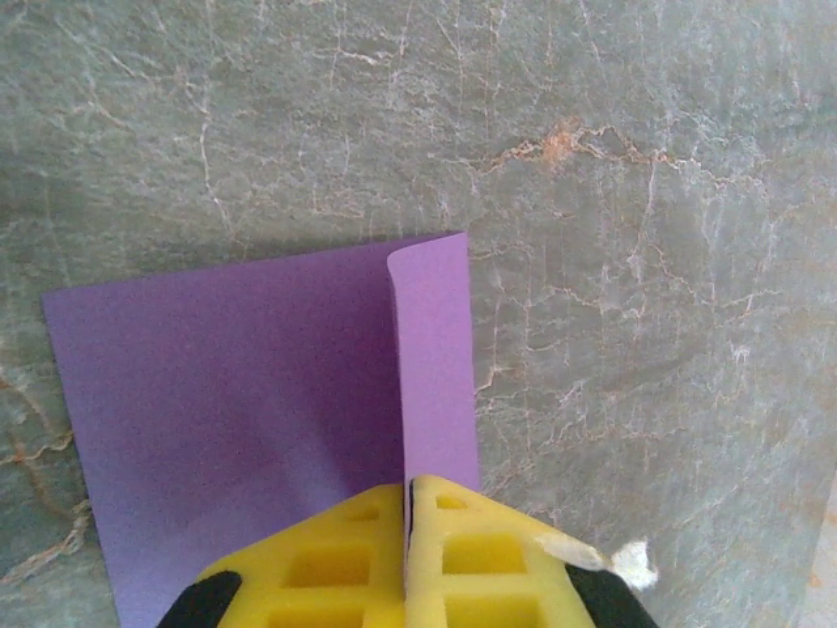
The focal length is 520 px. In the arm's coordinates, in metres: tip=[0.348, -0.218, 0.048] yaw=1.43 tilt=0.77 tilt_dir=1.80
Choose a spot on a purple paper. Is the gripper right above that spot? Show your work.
Purple paper: pixel (233, 393)
Going straight down, the gripper lands at: (324, 448)
Offset right in the picture ~ -0.020 m
Offset up in the picture ~ 0.018 m
Picture right, in the arm's axes = (cos(yaw), sin(yaw)) = (cos(1.43), sin(1.43)) = (0.140, 0.990)
Picture up, in the arm's axes = (-sin(yaw), cos(yaw)) = (-0.990, 0.140)
Move = offset right * picture right + offset up * picture up = -0.020 * (0.140, 0.990) + 0.018 * (-0.990, 0.140) = (-0.021, -0.017) m
Target = tip + move = (0.348, -0.218) + (-0.021, -0.017) = (0.327, -0.235) m
Distance to move = sqrt((-0.021)**2 + (-0.017)**2) = 0.027 m
Lined up (within 0.02 m)? 0.027 >= 0.02, so no
